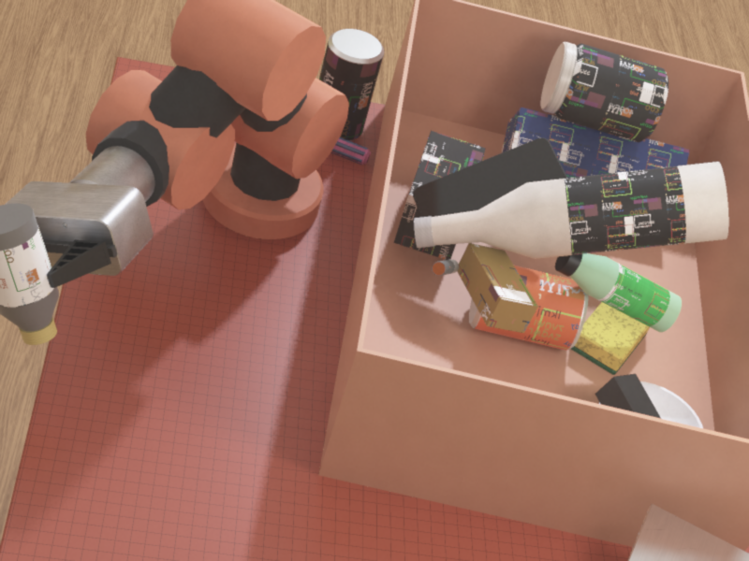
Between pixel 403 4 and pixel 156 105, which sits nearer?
pixel 156 105

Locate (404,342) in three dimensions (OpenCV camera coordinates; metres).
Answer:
(0.031, 0.064, 1.385)

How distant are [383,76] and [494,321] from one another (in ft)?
5.91

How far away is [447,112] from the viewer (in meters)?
1.68

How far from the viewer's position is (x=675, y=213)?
4.211 ft

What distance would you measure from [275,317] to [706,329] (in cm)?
48.5

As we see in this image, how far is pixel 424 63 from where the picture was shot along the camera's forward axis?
1632mm

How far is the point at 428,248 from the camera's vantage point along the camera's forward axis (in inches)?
58.54

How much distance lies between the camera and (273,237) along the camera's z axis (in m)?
1.45

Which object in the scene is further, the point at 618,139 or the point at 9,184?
the point at 9,184

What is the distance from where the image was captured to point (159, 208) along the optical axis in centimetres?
145.6

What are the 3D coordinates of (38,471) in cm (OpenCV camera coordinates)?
(-29.3, 16.7, 117.6)

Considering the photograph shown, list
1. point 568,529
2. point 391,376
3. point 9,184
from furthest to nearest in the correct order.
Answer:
point 9,184
point 568,529
point 391,376

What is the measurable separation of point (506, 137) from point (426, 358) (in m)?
0.36

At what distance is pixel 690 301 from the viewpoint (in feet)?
5.03

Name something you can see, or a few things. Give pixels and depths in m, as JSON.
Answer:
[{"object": "jar", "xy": [605, 91], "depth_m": 1.496}, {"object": "bottle", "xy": [594, 213], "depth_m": 1.291}]

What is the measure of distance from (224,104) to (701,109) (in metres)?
0.65

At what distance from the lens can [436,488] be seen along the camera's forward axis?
1235mm
